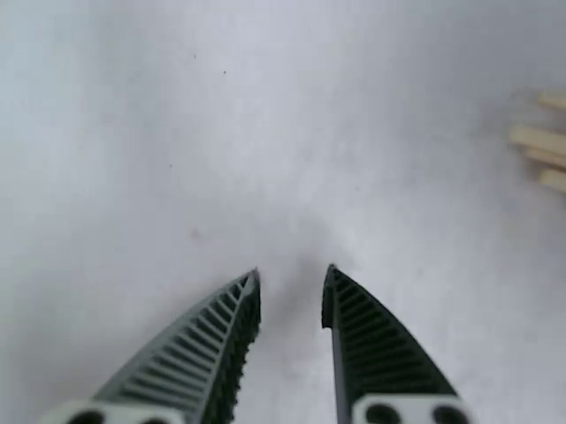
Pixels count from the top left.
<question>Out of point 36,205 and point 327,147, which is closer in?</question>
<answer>Should be point 327,147.</answer>
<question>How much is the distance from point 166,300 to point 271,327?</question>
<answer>My estimate is 43 mm.</answer>
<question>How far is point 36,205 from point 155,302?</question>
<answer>Estimated: 69 mm.</answer>
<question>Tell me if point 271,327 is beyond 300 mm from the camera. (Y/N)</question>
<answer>N</answer>
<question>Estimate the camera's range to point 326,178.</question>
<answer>144 mm, roughly.</answer>
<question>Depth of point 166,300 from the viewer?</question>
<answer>157 mm or so.</answer>
